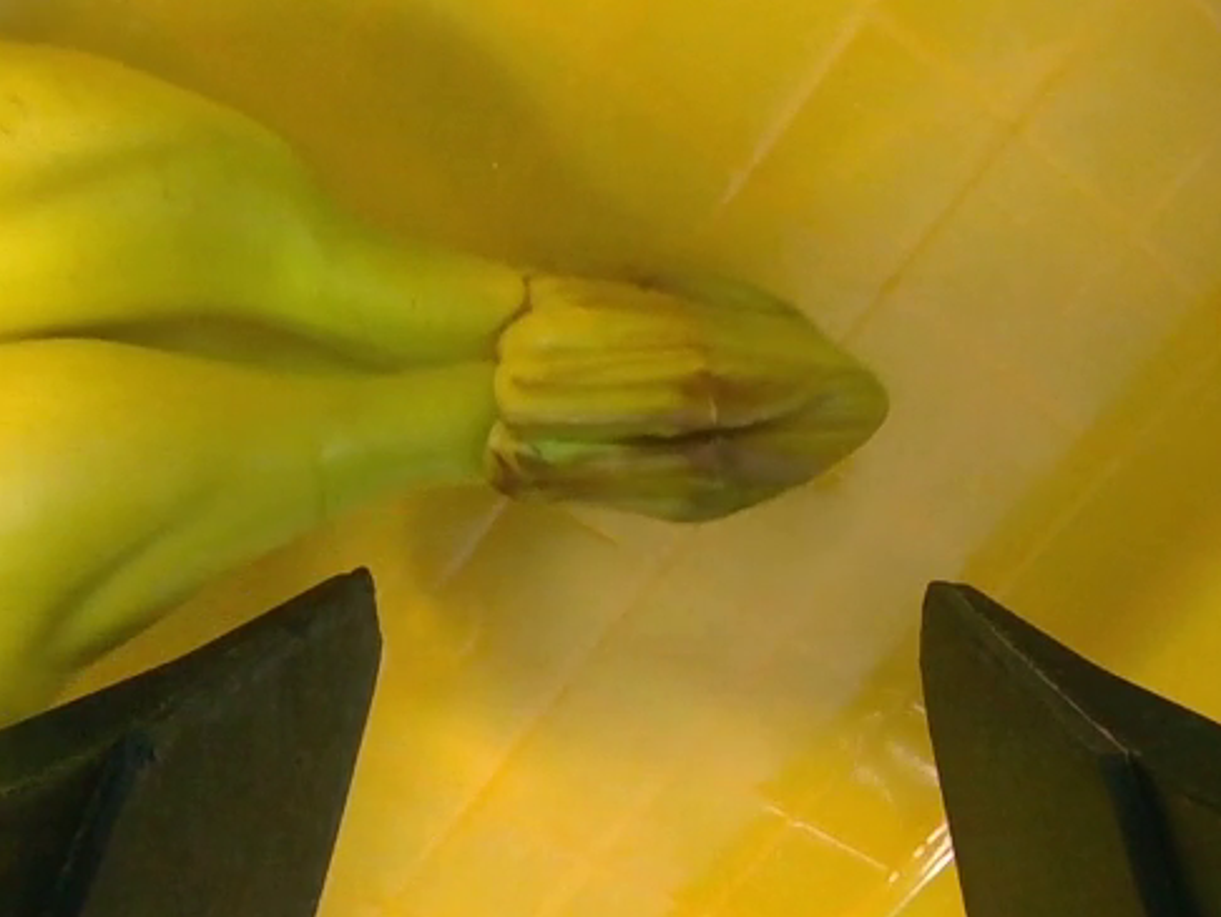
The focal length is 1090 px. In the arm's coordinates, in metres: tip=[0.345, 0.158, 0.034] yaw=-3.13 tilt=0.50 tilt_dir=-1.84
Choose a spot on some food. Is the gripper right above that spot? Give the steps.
Food: at (26, 360)
Spot straight below the gripper: (635, 537)
Offset right in the image ~ -0.055 m
Offset up in the image ~ 0.049 m
Image right, in the arm's axes = (cos(yaw), sin(yaw)) = (cos(-3.13), sin(-3.13)) = (-1.000, -0.012)
Image up, in the arm's axes = (-sin(yaw), cos(yaw)) = (0.012, -1.000)
Move = offset right * image right + offset up * image up = -0.055 * (-1.000, -0.012) + 0.049 * (0.012, -1.000) = (0.056, -0.048) m
Target = tip + move = (0.345, 0.158) + (0.056, -0.048) = (0.401, 0.110) m
Distance to move = sqrt(0.056**2 + (-0.048)**2) = 0.074 m
Lined up (within 0.02 m)? 0.074 >= 0.02, so no
